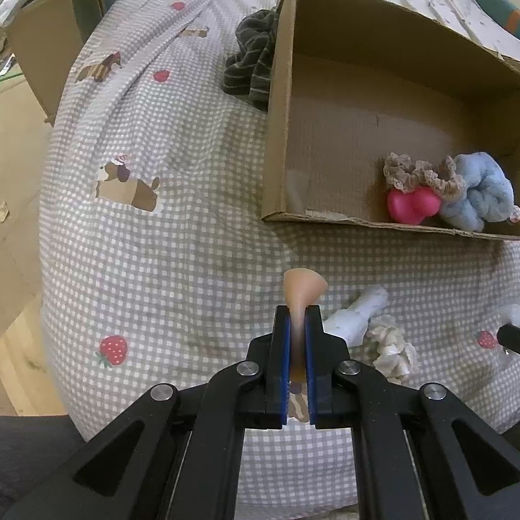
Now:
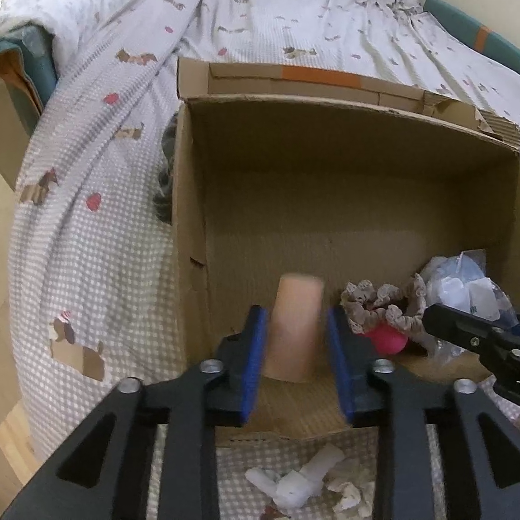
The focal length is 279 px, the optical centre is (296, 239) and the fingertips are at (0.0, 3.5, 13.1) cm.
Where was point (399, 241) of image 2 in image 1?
[431, 134]
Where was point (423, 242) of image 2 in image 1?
[450, 140]
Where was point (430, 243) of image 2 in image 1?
[454, 143]
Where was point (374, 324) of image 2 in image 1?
[413, 185]
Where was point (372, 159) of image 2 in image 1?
[416, 65]
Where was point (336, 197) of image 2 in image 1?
[383, 90]
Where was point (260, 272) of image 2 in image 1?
[318, 129]
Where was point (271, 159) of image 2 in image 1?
[338, 46]
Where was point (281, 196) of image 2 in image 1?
[339, 79]
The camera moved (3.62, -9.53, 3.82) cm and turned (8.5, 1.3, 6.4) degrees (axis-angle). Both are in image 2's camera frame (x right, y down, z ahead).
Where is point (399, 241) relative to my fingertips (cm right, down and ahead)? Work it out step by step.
Match in image 1: (431, 134)
Lens distortion: too large to triangulate
Depth by eye ≈ 25.9 cm
Right of the camera ≈ 10.1 cm
Down from the camera ≈ 0.1 cm
From the fingertips = (right, down, depth) - fingertips = (10.1, 0.1, 25.9) - (0.0, 3.5, 13.1) = (10.1, -3.4, 12.8) cm
If I closed now, would that point be between the fingertips? no
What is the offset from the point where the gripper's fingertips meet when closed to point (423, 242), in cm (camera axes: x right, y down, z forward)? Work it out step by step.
Match in image 1: (450, 140)
Lens distortion: too large to triangulate
Depth by eye ≈ 26.5 cm
Right of the camera ≈ 13.1 cm
Down from the camera ≈ 0.2 cm
From the fingertips = (right, down, depth) - fingertips = (13.1, 0.2, 26.5) - (0.0, 3.5, 13.1) = (13.1, -3.3, 13.4) cm
If I closed now, would that point be between the fingertips? no
